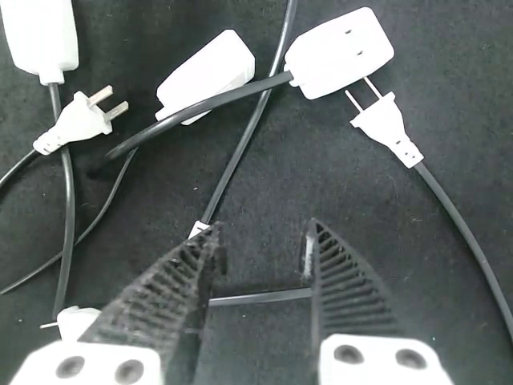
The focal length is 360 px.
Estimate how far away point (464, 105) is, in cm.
19.6
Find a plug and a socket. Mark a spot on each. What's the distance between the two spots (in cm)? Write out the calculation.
Plug: pixel (386, 122), depth: about 18.7 cm
Socket: pixel (341, 52), depth: about 17.6 cm
Gap across the image: about 4.1 cm
Depth gap = 18.7 - 17.6 = 1.1 cm
Distance = sqrt(gap across the image^2 + depth gap^2) = sqrt(4.1^2 + 1.1^2) = 4.2 cm
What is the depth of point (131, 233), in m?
0.20
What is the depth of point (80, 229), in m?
0.20
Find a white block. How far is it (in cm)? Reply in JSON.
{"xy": [207, 76], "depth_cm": 17.4}
